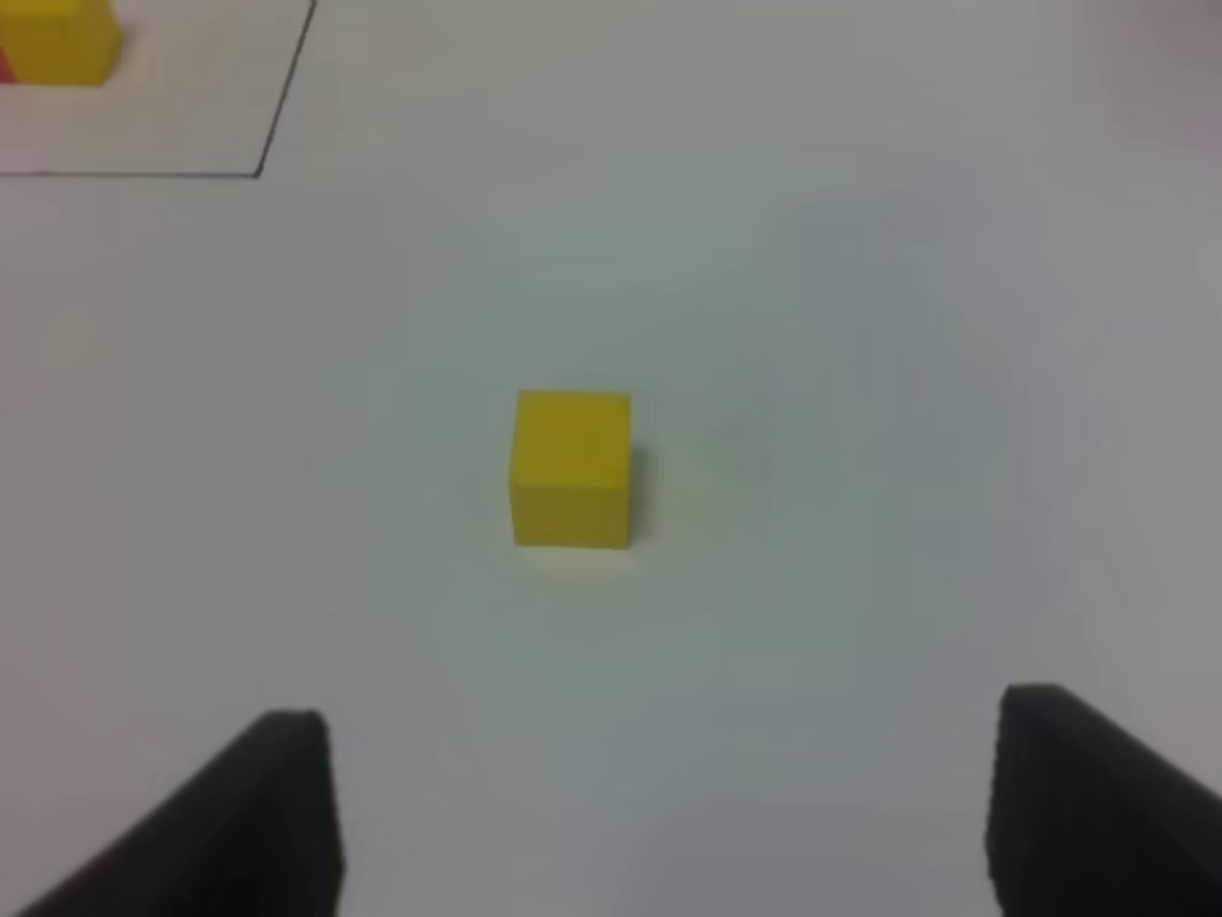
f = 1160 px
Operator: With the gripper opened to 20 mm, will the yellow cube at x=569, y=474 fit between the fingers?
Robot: no
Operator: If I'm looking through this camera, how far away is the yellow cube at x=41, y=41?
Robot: 541 mm
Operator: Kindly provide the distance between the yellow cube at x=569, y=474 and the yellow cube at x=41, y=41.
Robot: 357 mm
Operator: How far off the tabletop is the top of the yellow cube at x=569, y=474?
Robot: 37 mm
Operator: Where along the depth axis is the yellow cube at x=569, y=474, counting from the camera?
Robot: 381 mm
